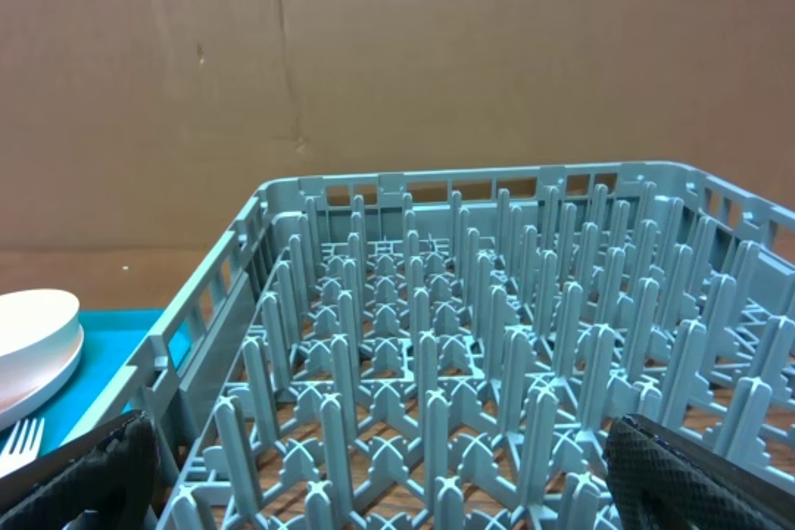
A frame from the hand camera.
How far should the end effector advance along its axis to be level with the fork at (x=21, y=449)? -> 168 millimeters
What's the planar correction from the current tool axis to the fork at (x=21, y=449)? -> 248 millimeters to the left, 180 millimeters down
